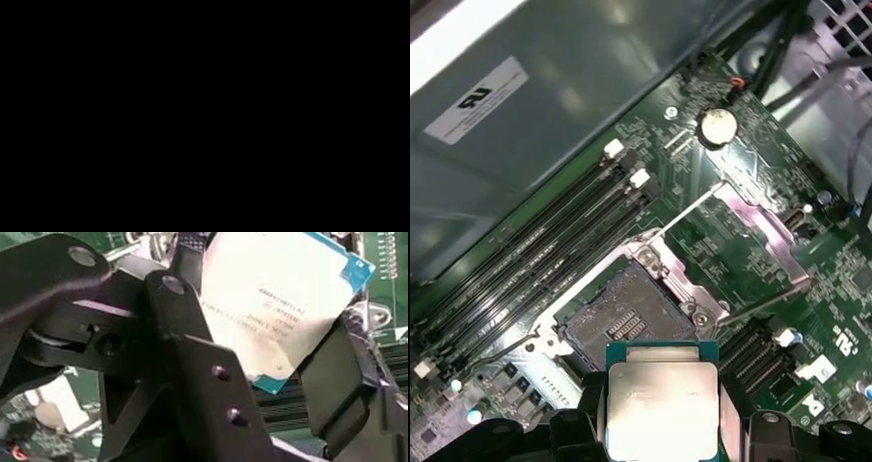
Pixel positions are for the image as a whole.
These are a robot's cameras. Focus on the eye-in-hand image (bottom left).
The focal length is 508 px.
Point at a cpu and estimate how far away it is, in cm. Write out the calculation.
Position in the image: (285, 282)
Opposite edges: (203, 257), (327, 333)
Apparent span = √((327 − 203)² + (333 − 257)²) = 145 px
Real span ≈ 4.3 cm
Depth = focal length × real span / apparent span = 508 × 4.3 / 145 = 15.1 cm
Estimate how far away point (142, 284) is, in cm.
11.4
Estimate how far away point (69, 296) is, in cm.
9.6
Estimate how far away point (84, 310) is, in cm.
9.9
